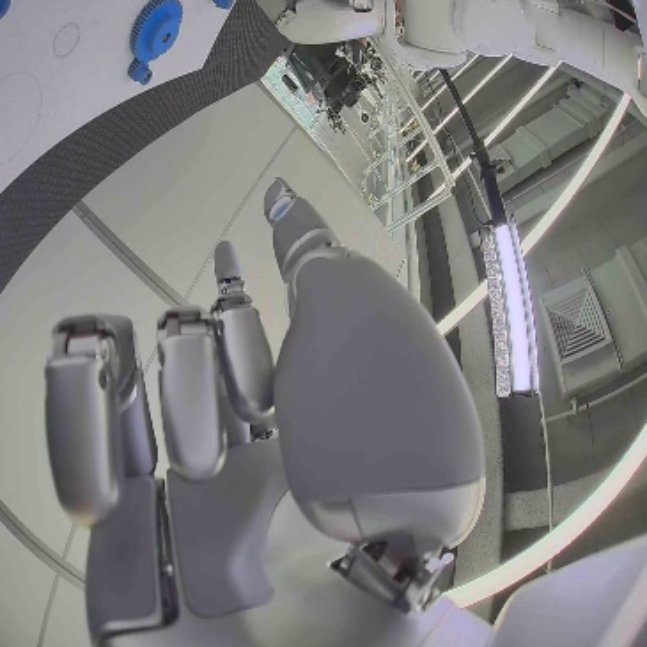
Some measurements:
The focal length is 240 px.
So how far away from us is pixel (75, 229) in this picture? Answer in inches. 22.7
33 inches — is pixel (296, 130) closer than that to the camera? no
Of pixel (341, 82) and pixel (433, 282), is the latter farther from the camera? yes
Which lies at the greater depth: pixel (334, 89) or pixel (233, 132)? pixel (334, 89)
